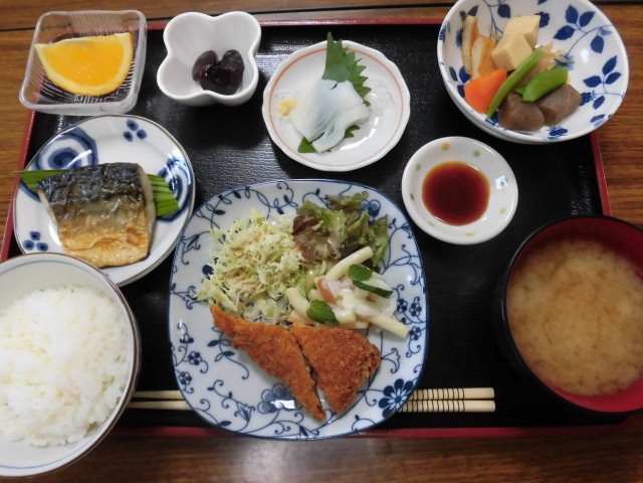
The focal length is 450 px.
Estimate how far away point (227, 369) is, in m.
0.28
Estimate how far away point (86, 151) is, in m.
0.31
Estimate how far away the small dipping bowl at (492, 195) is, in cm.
31.2
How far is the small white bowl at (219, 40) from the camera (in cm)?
33.2
